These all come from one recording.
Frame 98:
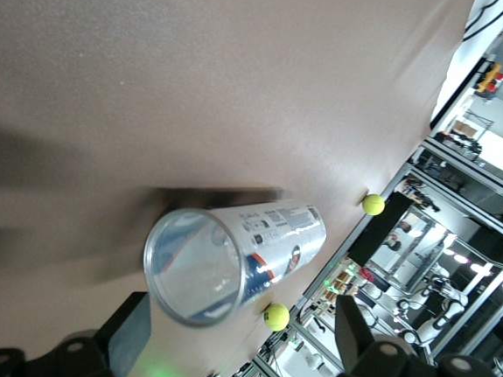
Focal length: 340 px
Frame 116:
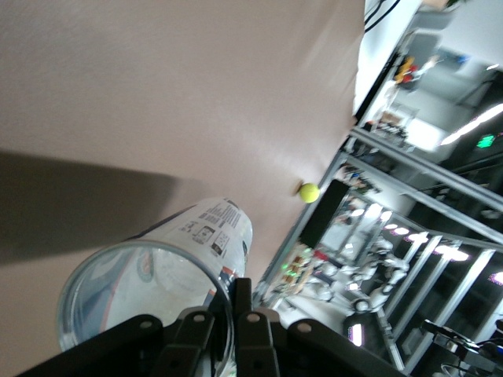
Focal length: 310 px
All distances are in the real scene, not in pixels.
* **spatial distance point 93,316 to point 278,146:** 454 mm
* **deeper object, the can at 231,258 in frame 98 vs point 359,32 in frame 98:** Point 359,32 in frame 98
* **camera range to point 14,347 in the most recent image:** 236 mm
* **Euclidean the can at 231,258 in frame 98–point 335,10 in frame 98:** 185 mm
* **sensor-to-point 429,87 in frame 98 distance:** 745 mm
